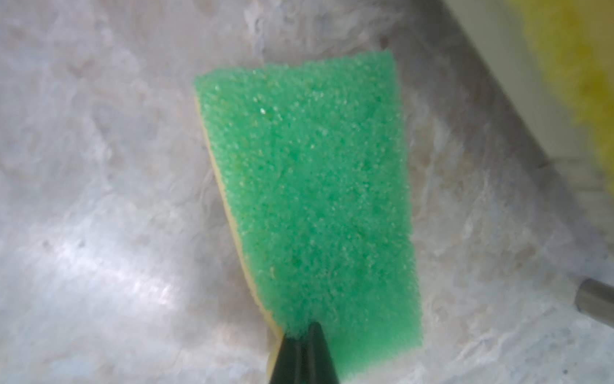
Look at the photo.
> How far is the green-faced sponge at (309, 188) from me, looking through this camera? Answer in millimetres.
about 92 millimetres
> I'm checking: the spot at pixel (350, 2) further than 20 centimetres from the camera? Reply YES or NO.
NO
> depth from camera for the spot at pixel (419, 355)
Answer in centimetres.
about 14 centimetres
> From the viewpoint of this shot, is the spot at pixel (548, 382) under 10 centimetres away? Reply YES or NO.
NO
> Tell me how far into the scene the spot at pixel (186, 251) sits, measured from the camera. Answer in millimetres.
about 96 millimetres
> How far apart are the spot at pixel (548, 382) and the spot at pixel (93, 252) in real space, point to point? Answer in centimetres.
about 29 centimetres
